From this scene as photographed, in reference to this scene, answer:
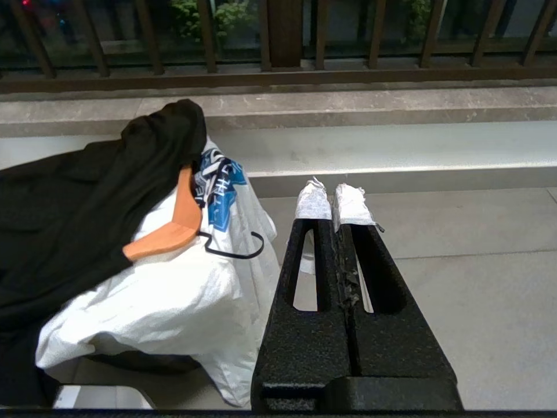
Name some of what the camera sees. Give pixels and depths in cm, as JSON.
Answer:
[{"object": "ledge", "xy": [389, 108], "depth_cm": 84.2}, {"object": "white garment", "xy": [168, 301], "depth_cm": 44.5}, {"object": "hook", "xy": [242, 256], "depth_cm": 49.2}]

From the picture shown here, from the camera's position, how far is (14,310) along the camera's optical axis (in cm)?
42.1

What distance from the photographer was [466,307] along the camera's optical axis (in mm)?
764

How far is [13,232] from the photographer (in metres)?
0.526

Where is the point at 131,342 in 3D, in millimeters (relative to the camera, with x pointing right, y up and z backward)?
(-171, -155, -447)

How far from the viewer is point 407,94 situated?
2.852 ft

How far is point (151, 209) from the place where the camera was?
21.77 inches

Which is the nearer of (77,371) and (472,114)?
(77,371)

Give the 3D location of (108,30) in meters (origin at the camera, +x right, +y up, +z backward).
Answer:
(-0.377, 0.398, -0.853)

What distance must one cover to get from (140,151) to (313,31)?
49.1 centimetres

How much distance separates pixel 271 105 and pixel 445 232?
0.520m

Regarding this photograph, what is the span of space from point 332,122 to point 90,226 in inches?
21.76

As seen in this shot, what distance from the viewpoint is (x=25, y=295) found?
0.434 metres

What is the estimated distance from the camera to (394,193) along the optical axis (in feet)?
3.291

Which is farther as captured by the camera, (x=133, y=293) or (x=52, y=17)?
(x=52, y=17)

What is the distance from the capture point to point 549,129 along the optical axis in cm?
88.1

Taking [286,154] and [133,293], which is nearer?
[133,293]

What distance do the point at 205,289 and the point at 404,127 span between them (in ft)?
2.145
